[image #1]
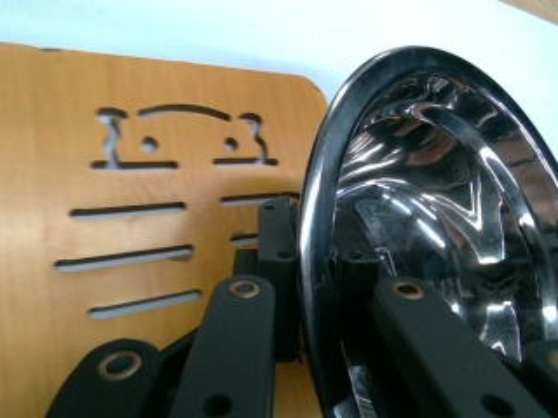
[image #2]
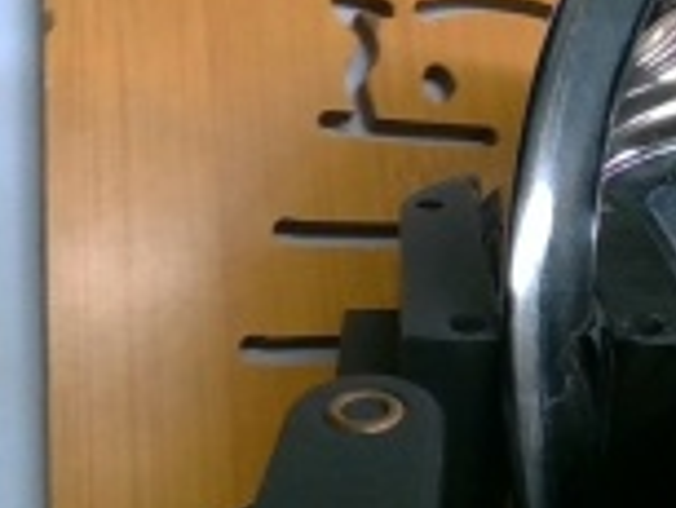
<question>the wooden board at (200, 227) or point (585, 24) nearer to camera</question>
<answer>point (585, 24)</answer>
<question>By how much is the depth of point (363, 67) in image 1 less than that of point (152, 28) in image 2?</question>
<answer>2.7 cm</answer>
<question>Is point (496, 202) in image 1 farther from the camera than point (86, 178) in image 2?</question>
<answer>yep</answer>
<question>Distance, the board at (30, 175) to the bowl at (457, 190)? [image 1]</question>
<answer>around 16.6 cm</answer>
